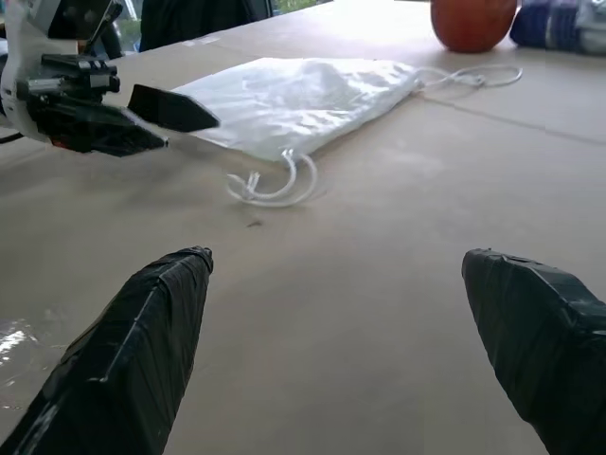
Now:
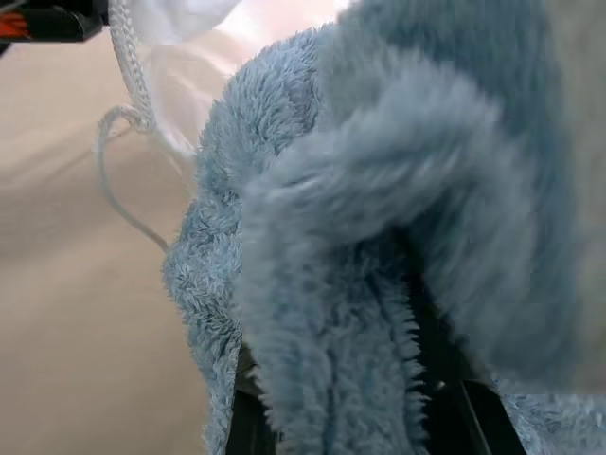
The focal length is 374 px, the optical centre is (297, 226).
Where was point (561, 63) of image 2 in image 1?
out of view
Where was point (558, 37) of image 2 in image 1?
out of view
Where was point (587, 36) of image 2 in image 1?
out of view
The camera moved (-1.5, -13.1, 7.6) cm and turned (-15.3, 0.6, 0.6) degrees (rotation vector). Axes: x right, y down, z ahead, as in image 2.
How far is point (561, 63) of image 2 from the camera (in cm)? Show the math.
Match in image 1: out of view, so can't triangulate
Depth by eye ≈ 5.6 cm
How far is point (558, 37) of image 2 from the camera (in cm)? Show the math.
Match in image 1: out of view, so can't triangulate
Depth by eye ≈ 5.5 cm
